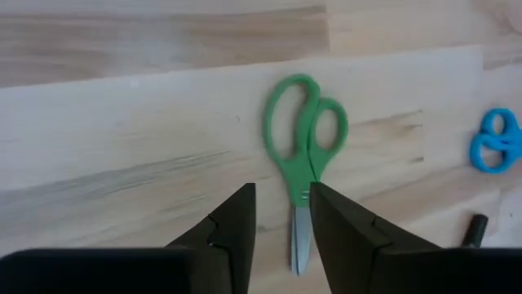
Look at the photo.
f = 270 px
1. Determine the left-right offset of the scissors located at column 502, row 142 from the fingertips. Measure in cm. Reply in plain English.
Should be 20.3 cm to the right.
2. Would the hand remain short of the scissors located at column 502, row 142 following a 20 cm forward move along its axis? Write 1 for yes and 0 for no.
0
